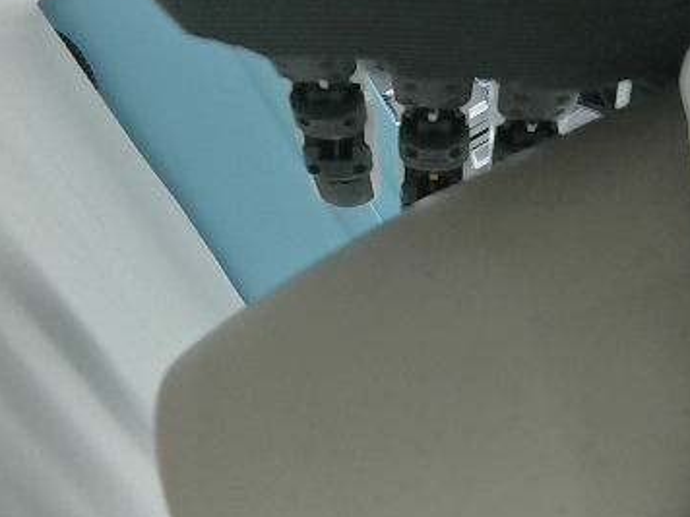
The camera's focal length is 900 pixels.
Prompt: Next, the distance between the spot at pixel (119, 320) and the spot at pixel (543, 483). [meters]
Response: 0.237 m.

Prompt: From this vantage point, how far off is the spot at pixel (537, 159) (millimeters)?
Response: 115 mm.

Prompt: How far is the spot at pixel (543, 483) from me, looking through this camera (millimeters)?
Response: 103 mm.

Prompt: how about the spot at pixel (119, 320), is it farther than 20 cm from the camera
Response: Yes.

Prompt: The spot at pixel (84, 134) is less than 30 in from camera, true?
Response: Yes.

